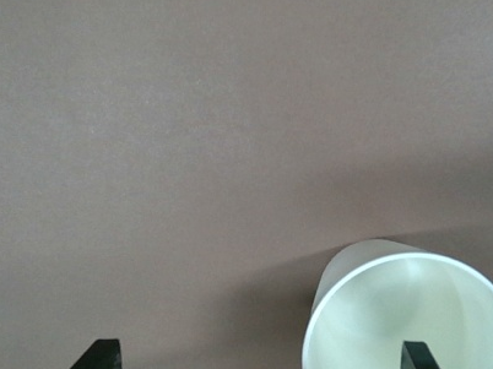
1. How far to the left or right of where the gripper is pointing is the white cup?
[A] left 6.0 cm
[B] right 6.0 cm
B
2. Along the line the hand is pointing, how far ahead of the fingertips does the white cup lie?
[A] 8.2 cm
[B] 2.3 cm
[C] 4.4 cm
A
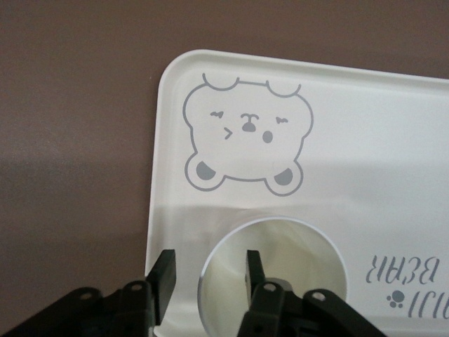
3. How far to the left or right of where the gripper is pointing is the white cup?
[A] left 6.2 cm
[B] right 6.2 cm
B
4. Along the line the hand is pointing, how far ahead of the fingertips does the white cup lie?
[A] 6.3 cm
[B] 3.0 cm
[C] 13.3 cm
B
